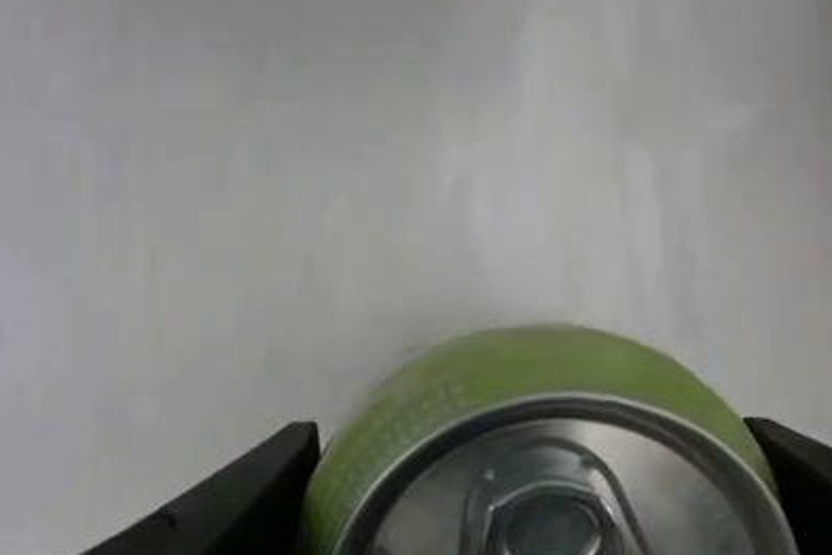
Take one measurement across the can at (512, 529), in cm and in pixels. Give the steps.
Physical size ≈ 6.0 cm
Edges: (303, 529), (788, 529)
Size in the image = 788 − 303 = 485 px
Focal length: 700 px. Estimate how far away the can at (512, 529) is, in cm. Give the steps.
Depth = focal length × physical size / size in the image = 700 × 6.0 / 485 = 8.7 cm
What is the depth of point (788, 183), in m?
0.240
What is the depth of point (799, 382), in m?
0.242
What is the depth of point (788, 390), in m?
0.242
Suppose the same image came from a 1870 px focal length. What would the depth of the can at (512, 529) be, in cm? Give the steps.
Depth = focal length × physical size / size in the image = 1870 × 6.0 / 485 = 23.1 cm
